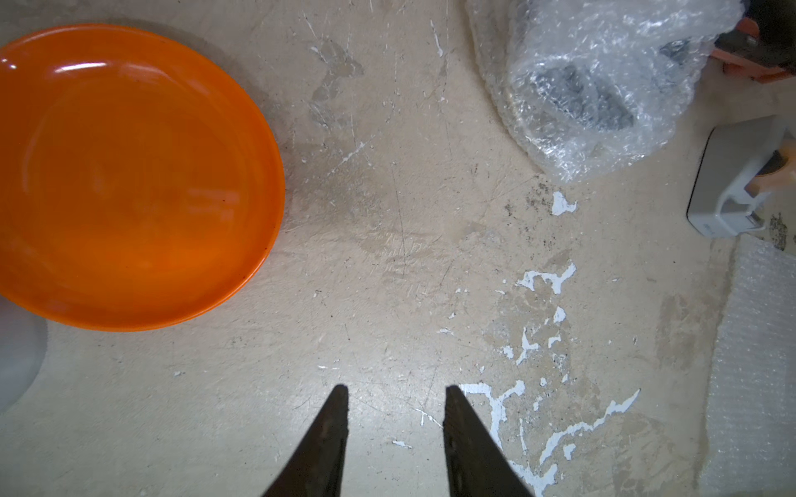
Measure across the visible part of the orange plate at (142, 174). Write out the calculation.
Actual size ≈ 15.0 cm
Opposite edges: (142, 30), (142, 329)
Apparent size = 329 - 30 = 299 px
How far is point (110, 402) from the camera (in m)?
0.161
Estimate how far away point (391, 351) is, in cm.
21.3
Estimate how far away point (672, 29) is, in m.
0.163
